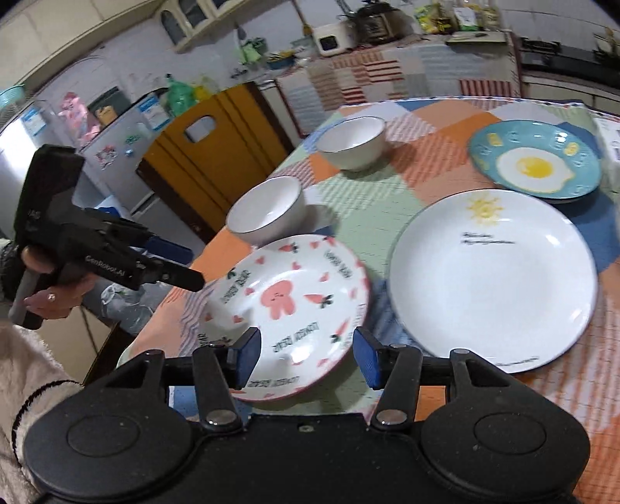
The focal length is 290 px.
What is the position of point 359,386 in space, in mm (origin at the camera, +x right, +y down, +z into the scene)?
(46, 100, 230)

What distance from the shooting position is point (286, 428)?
5.5 cm

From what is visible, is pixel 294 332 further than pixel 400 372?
Yes

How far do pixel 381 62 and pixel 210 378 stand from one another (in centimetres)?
147.3

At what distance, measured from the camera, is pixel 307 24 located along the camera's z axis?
1385mm

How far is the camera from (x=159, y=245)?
11.59 inches

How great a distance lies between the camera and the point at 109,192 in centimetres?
131.9

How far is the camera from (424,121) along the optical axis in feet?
1.530

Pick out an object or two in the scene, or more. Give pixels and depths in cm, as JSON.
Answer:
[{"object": "sun plate", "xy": [492, 279], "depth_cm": 23.0}, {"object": "yellow wooden chair", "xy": [217, 147], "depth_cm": 67.7}]

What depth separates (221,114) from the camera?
660mm

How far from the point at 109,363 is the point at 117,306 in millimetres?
367

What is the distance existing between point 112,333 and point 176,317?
980 millimetres

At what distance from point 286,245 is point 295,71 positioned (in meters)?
1.535

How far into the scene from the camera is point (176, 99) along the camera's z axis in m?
1.909

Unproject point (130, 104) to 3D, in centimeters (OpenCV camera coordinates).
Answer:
(-133.3, -125.6, 162.1)

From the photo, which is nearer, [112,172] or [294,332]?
[294,332]

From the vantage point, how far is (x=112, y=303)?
4.393ft

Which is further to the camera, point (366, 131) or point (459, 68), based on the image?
point (459, 68)
